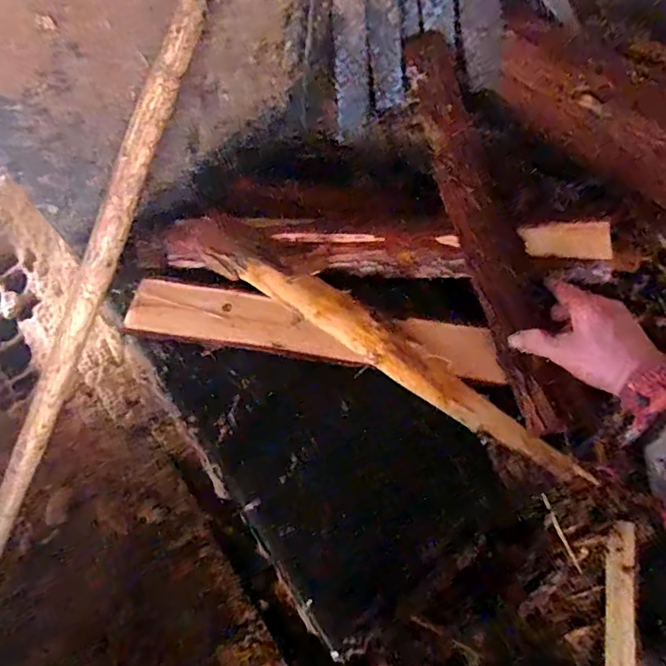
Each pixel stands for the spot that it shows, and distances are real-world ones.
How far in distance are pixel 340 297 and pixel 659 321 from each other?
0.357 m

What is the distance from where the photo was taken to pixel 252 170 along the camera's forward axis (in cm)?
69.5

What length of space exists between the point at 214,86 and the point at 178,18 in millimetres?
103

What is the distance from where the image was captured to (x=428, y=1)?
2.089 ft

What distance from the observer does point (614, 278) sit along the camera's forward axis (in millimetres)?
576

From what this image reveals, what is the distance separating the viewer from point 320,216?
2.475 ft

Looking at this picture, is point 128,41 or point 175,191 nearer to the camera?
point 128,41

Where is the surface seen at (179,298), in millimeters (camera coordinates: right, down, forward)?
(-179, -41, 600)

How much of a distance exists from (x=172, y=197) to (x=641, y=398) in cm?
55.5

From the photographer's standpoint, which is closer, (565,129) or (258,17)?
(258,17)

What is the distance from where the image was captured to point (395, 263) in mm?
592

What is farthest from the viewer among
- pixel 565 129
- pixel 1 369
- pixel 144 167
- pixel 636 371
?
pixel 1 369

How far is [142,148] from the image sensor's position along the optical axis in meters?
0.533

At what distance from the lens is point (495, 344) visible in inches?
21.18

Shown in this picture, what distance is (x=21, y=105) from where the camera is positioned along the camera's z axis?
46.8 cm

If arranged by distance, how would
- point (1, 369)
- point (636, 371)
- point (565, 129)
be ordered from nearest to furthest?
point (636, 371) → point (565, 129) → point (1, 369)

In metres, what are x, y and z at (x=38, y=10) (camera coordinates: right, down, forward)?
(-0.246, -0.270, 0.429)

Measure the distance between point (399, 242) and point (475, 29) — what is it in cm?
30.1

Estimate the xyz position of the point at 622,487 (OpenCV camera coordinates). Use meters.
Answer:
(0.263, 0.140, 0.466)

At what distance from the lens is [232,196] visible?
69.4 cm

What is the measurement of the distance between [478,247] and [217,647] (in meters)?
1.137

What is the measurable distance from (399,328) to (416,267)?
86 mm

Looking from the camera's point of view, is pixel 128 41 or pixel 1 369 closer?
pixel 128 41
